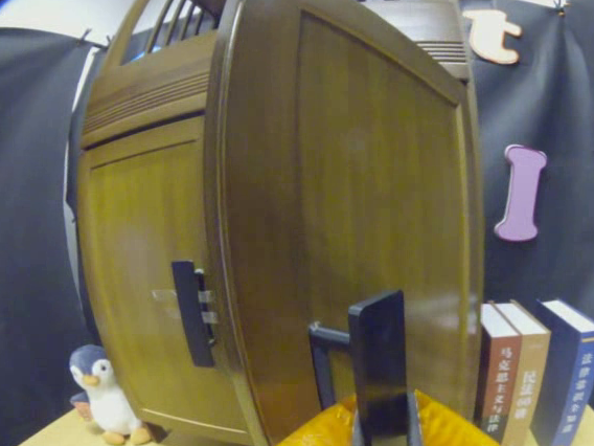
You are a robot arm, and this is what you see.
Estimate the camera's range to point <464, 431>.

It's about 8.1 centimeters away.

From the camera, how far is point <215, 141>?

Looks like 12.5 centimeters.

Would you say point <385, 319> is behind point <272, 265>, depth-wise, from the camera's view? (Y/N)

N

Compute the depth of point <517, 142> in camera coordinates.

It's 80.6 centimeters away.

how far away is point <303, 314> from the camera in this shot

Approximately 14.5 centimeters.

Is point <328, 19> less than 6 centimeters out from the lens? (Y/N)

N

